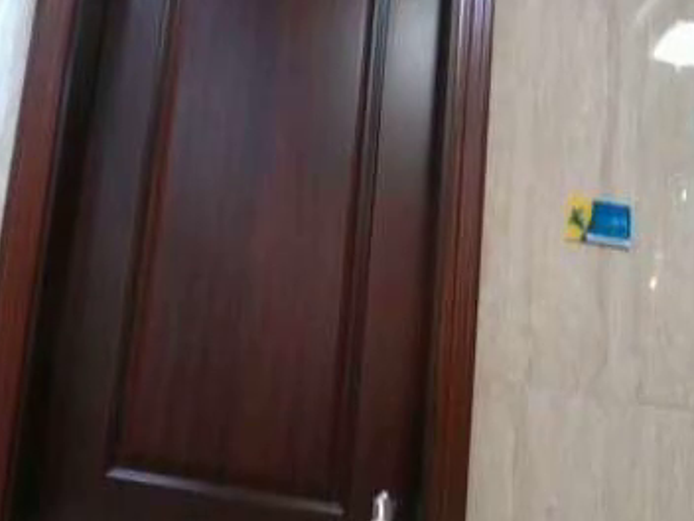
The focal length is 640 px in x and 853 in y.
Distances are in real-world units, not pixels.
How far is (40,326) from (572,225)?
91.5cm

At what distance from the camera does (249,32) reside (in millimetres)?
1254

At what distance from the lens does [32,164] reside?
1.05m

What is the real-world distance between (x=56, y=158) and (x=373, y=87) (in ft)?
1.90

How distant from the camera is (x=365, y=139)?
4.045 ft

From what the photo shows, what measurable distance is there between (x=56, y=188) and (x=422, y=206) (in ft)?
2.12

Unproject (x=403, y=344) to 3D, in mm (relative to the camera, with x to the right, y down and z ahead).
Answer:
(99, 115, 1163)

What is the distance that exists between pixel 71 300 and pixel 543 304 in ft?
2.71

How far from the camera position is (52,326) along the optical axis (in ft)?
3.56

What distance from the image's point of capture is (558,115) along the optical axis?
1.18 meters

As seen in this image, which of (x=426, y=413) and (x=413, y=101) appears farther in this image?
(x=413, y=101)

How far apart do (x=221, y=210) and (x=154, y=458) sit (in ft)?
1.17

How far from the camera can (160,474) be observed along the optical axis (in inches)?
42.83

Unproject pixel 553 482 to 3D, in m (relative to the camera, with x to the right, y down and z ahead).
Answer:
(0.337, 0.274, 1.052)

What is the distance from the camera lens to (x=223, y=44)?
4.085 ft

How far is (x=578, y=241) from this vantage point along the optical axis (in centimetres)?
113.7

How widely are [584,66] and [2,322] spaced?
41.30 inches

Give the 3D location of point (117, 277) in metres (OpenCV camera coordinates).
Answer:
(-0.416, 0.023, 1.143)

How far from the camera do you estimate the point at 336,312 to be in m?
1.17
